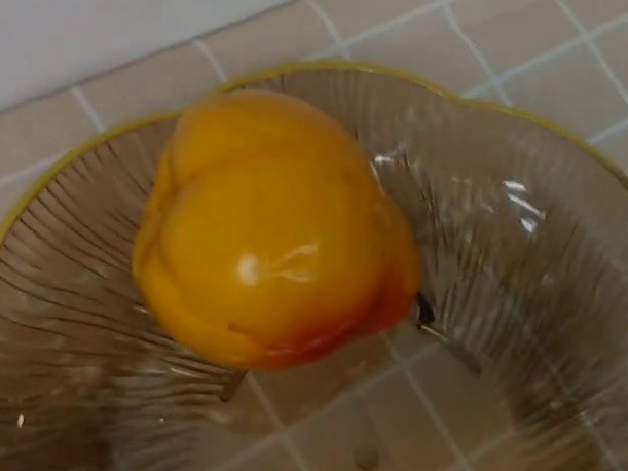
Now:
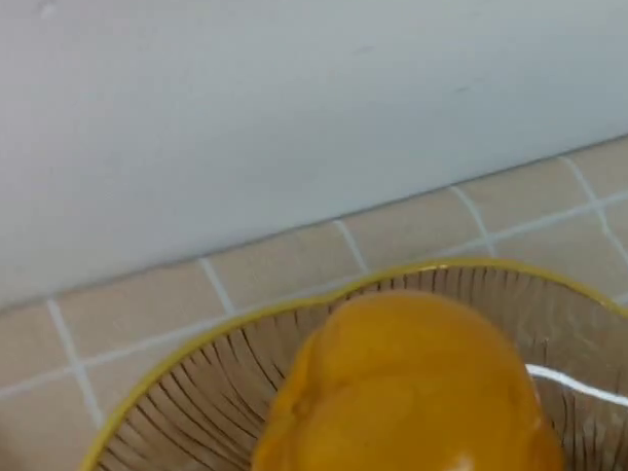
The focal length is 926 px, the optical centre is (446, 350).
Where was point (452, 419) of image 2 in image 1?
[293, 201]
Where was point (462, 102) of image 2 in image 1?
out of view
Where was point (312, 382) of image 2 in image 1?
[171, 182]
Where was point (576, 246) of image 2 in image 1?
[428, 46]
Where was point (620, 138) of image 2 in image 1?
out of view
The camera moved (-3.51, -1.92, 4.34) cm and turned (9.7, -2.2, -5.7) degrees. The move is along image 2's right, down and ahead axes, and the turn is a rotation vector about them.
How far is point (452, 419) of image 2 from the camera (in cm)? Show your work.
Match in image 1: (293, 201)
Lens distortion: small
Corrected for the turn = (293, 201) rotated by (-9.7, 2.2, 5.7) degrees = (339, 347)
Shift in x = 339 - 452 = -113 px
Pixels from centre = 339 - 446 = -107 px
Depth = (focal length * move right - pixels from centre * move ahead) / shift = (926 * (-3.51) - (-107) * 4.34) / (-113) = (-3250.26 - (-464.38)) / (-113) = -2785.88 / (-113) = 24.7 cm
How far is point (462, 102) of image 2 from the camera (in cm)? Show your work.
Match in image 1: out of view, so can't triangulate
Depth by eye ~ 31.0 cm
